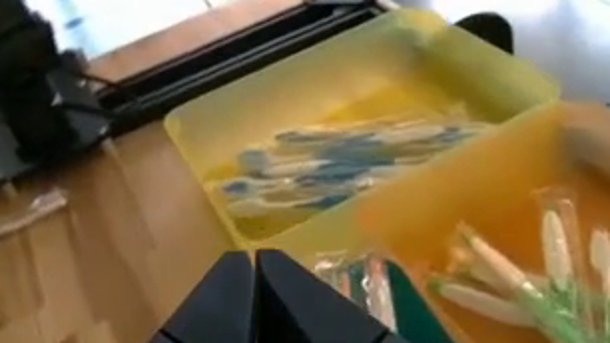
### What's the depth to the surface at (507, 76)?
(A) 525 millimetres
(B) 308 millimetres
(A)

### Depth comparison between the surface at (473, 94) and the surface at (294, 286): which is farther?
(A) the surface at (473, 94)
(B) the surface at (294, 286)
(A)

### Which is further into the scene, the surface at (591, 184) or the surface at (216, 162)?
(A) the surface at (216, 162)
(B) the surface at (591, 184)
(A)

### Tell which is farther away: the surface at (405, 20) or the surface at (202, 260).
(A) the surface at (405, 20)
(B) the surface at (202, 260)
(A)

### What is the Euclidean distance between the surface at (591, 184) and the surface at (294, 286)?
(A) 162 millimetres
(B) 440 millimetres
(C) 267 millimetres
(B)

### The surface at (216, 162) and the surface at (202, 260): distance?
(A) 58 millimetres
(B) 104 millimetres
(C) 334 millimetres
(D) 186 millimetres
(B)

